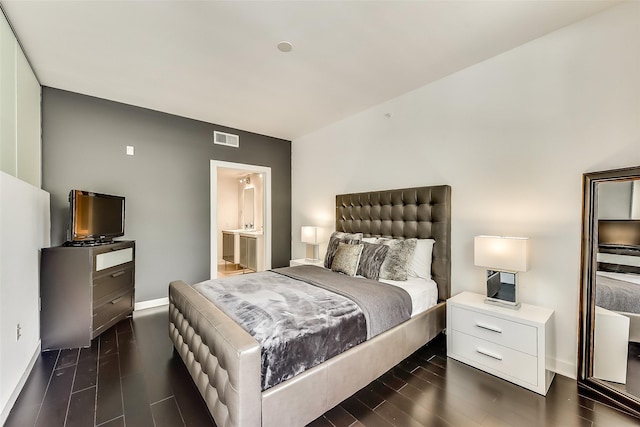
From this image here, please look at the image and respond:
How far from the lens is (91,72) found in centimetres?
273

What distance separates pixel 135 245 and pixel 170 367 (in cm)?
192

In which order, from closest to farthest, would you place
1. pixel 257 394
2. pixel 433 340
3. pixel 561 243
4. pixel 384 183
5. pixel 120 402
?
pixel 257 394 < pixel 120 402 < pixel 561 243 < pixel 433 340 < pixel 384 183

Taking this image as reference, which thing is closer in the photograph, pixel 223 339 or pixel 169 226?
pixel 223 339

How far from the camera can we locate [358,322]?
6.35 ft

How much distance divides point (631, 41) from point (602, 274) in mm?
1635

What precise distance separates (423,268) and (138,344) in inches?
117

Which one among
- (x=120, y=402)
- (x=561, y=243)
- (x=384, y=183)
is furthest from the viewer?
(x=384, y=183)

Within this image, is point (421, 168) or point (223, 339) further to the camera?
point (421, 168)

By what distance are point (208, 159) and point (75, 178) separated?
1.60 meters

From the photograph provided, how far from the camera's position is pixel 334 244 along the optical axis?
3.45 m

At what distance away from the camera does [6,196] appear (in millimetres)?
1845

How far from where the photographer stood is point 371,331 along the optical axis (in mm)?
2000

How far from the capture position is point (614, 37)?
1.94m

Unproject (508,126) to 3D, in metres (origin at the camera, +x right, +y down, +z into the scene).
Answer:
(1.71, -0.79, 2.46)

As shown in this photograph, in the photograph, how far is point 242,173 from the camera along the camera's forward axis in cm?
684

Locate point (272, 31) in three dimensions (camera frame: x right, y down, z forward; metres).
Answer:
(-0.37, -1.43, 2.13)

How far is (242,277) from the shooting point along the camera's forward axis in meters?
2.75

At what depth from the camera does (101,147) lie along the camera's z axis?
3.38 metres

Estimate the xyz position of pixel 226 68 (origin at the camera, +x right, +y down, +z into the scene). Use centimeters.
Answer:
(-91, -142, 265)

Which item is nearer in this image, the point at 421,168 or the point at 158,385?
the point at 158,385

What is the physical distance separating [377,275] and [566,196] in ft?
5.54

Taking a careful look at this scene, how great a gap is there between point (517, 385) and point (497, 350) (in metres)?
0.25
